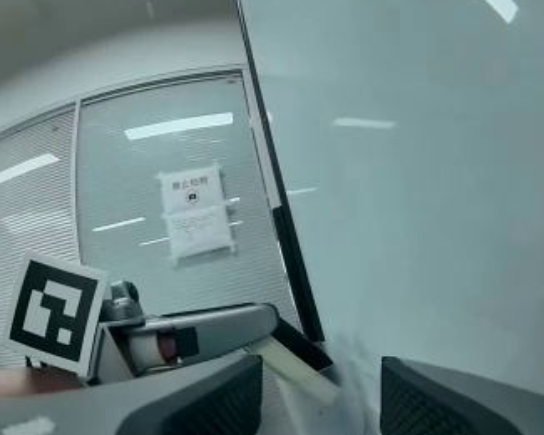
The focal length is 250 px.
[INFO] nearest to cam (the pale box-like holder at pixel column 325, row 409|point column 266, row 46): The pale box-like holder at pixel column 325, row 409
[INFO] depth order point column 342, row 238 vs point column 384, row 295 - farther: Point column 342, row 238
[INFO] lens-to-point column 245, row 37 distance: 36.8 cm
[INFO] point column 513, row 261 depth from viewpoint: 6.7 cm
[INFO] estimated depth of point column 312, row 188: 23.3 cm
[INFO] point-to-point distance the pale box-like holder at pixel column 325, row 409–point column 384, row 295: 12.1 cm
